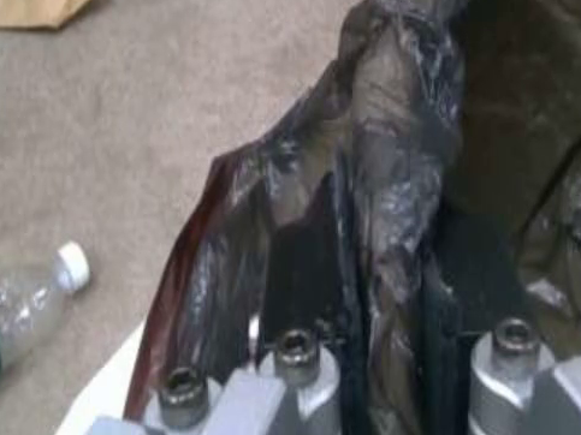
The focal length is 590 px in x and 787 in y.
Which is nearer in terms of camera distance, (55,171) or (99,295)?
(99,295)

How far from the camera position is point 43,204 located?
61.9 cm

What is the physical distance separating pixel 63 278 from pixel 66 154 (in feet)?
0.452

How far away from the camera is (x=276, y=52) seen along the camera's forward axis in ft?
2.562

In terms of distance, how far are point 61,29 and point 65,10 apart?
20 millimetres

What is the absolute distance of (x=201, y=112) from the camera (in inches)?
28.00

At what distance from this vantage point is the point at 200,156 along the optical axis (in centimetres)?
67.6

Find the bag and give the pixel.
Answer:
[517, 114]

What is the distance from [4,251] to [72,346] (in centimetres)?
10.8

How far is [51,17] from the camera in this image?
0.732 metres

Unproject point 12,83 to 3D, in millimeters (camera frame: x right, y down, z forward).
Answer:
(-319, -116, 692)

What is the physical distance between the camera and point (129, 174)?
2.143ft

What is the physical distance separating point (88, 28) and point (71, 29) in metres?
0.020

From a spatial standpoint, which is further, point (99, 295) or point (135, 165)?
point (135, 165)

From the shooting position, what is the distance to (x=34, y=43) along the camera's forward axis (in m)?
0.727

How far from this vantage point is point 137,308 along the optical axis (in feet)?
1.890

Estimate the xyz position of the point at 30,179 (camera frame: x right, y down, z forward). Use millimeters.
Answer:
(-271, -30, 632)
